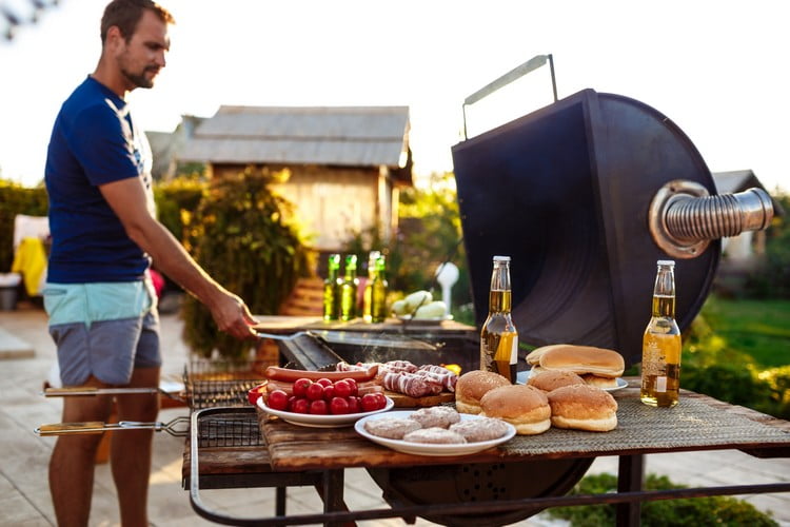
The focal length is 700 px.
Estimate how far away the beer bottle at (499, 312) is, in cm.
193.3
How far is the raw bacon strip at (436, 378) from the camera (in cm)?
181.3
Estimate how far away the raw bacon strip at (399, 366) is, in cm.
191.9
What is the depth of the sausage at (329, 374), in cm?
167.7
